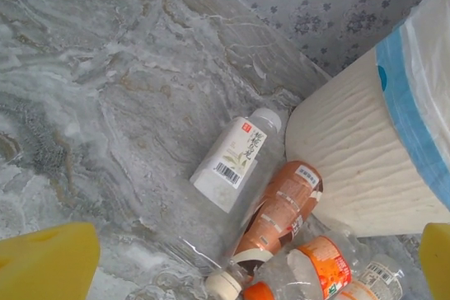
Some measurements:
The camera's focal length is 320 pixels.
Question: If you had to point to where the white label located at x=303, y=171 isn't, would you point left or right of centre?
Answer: Left.

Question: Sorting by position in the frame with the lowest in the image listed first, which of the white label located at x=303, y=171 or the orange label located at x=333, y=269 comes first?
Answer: The orange label.

